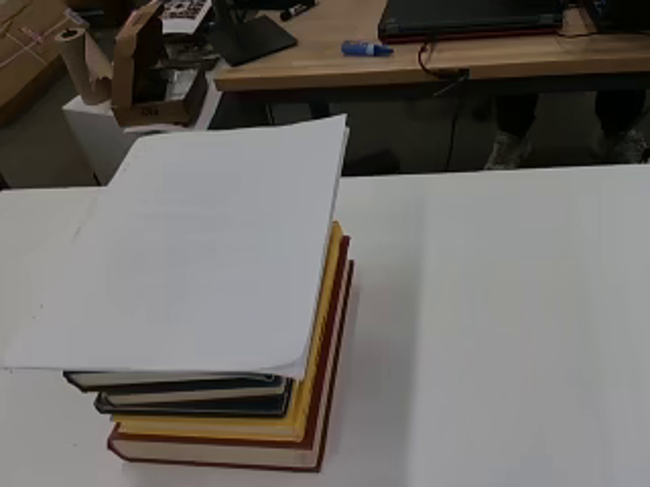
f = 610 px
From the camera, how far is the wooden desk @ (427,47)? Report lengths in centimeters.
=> 127.3 cm
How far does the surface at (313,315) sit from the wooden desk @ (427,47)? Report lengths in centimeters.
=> 99.4 cm
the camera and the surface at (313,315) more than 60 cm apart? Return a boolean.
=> false
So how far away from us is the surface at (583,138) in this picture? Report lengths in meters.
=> 2.200 m
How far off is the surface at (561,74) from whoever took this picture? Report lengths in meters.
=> 1.179 m
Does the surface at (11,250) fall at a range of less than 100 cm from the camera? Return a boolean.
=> true
